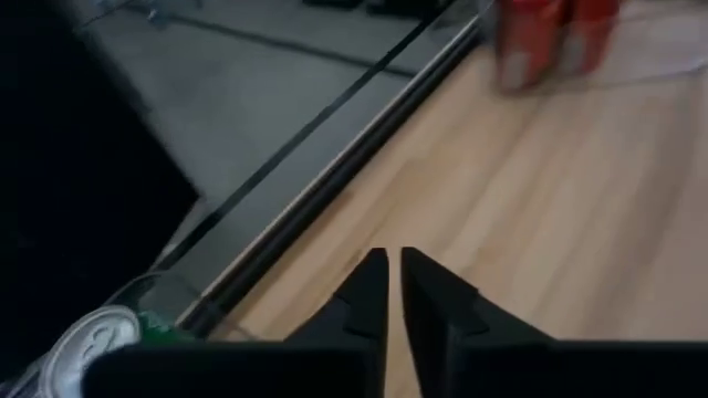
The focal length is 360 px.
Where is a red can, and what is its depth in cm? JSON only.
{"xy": [529, 17], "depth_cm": 35.9}
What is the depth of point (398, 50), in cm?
221.6
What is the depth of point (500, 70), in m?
0.419
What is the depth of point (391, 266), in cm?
32.8
